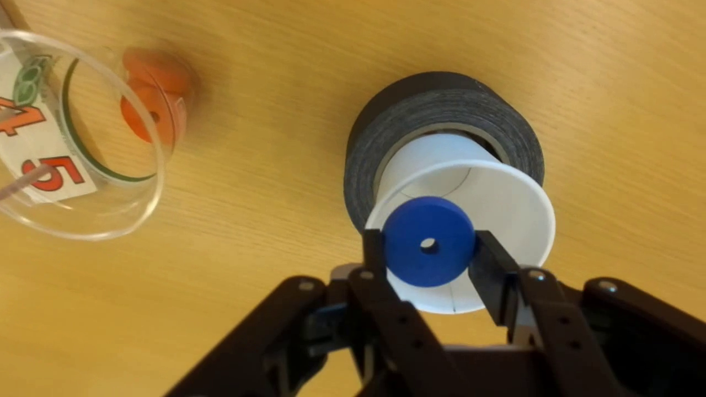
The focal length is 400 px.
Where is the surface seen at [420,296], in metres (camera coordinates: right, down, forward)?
(0.034, 0.050, 0.211)

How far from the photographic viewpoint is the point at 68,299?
36.8cm

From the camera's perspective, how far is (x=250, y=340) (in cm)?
9.5

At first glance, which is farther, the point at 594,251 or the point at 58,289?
the point at 58,289

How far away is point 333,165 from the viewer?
0.967ft

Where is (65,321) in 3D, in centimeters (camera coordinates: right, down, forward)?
(-27.2, 11.3, 38.1)

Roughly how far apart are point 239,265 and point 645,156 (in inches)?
12.59

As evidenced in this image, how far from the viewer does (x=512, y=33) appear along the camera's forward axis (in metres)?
0.249

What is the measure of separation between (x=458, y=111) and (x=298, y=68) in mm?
107

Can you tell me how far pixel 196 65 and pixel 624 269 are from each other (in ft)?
1.192

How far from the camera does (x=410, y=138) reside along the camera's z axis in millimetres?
233

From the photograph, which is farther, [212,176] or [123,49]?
[212,176]

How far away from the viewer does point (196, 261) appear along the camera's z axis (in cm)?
34.2

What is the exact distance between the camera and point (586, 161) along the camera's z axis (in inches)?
11.36

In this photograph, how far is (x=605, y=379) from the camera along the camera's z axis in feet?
0.248

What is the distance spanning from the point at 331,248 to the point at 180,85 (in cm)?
16.4

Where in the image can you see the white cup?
(513, 209)

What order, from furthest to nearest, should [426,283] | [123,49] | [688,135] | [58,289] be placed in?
[58,289] > [688,135] > [123,49] > [426,283]
